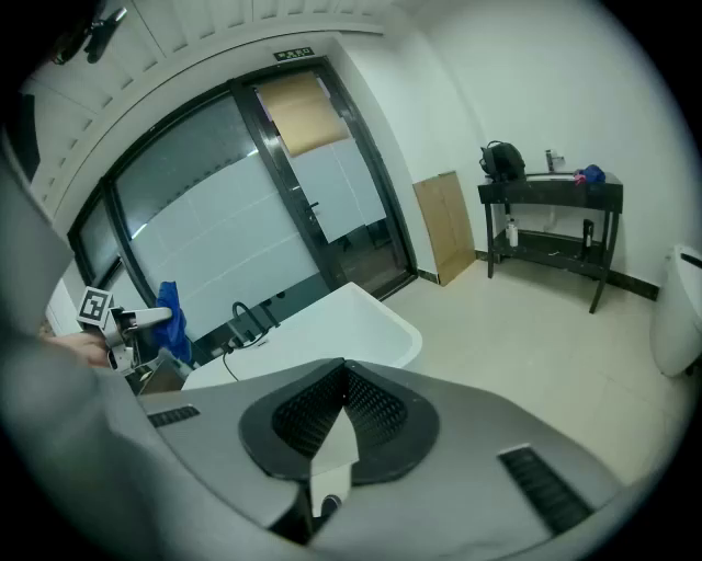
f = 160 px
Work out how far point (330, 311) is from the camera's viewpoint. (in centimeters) Roughly 103.4 cm from the viewpoint.
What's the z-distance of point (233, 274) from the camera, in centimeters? Roughly 122.7 cm from the viewpoint.
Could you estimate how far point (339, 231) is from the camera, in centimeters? I'd say 141.8 cm.
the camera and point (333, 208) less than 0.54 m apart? no
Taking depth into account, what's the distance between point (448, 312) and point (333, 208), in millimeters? About 1289 mm.
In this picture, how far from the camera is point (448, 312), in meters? Roughly 1.230 m from the viewpoint.
